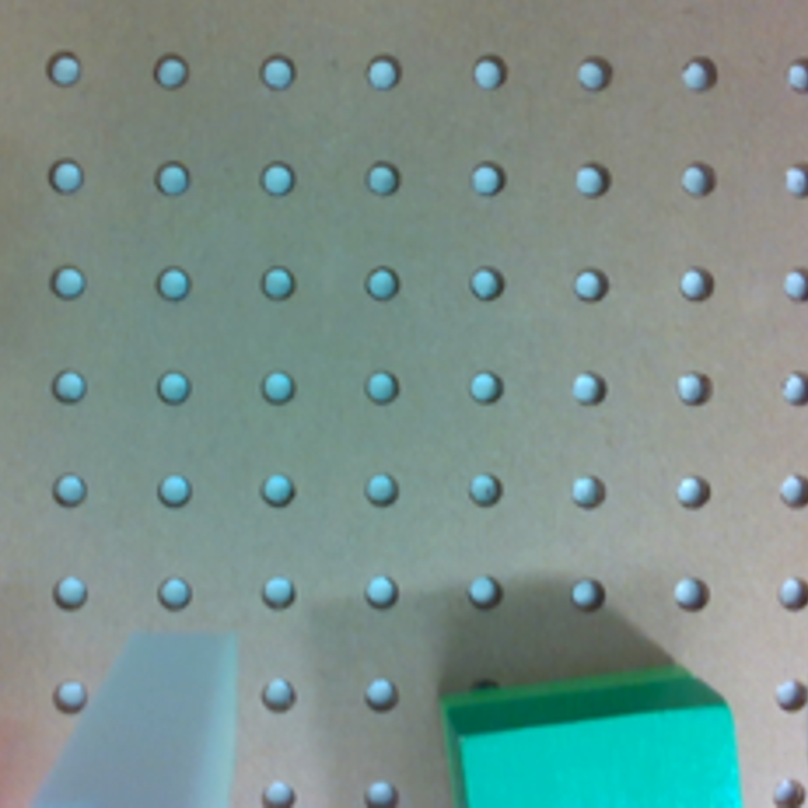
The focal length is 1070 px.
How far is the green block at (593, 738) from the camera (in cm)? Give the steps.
True size ≈ 6.2 cm
Opposite edges: (449, 738), (736, 738)
Size in pixels = 736 − 449 = 287 px
Distance from the camera = focal length × true size ÷ size in pixels = 1070 × 6.2 ÷ 287 = 23.1 cm
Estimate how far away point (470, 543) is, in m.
0.263
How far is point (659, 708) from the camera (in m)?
0.238
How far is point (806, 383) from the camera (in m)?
0.265
